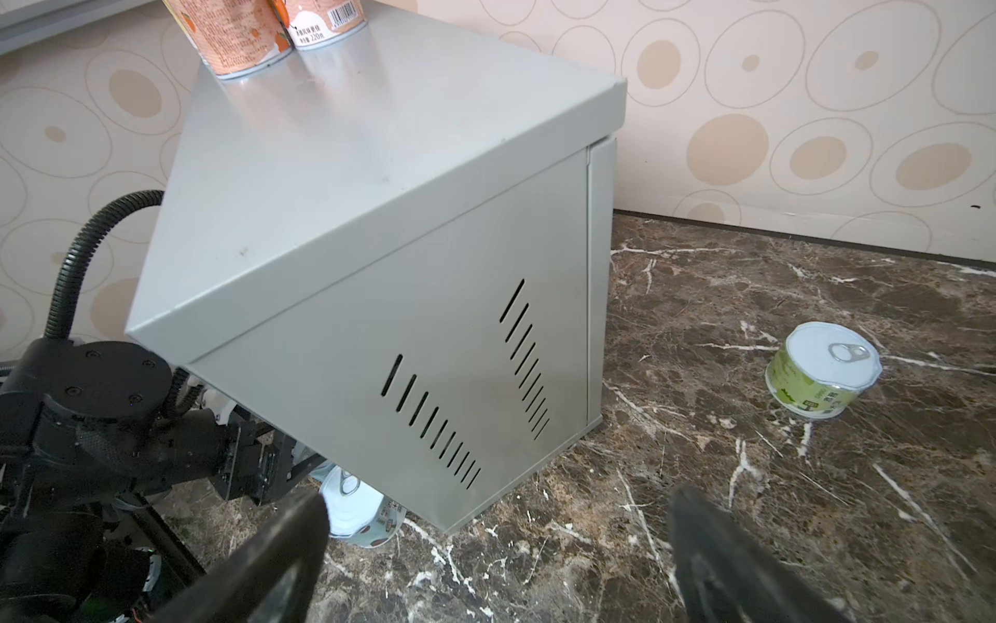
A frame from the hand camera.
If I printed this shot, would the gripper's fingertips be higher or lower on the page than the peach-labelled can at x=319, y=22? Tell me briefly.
In the shot, the gripper's fingertips appear lower than the peach-labelled can at x=319, y=22.
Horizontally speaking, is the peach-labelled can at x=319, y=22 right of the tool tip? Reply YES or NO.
NO
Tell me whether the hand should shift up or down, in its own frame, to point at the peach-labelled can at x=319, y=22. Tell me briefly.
It's up.
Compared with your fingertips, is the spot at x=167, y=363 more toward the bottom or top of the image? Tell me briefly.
The spot at x=167, y=363 is nearer the top of the image than the fingertips.
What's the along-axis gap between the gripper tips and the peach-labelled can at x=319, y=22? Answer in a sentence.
The forward distance from the fingertips along the approach axis to the peach-labelled can at x=319, y=22 is 0.33 metres.
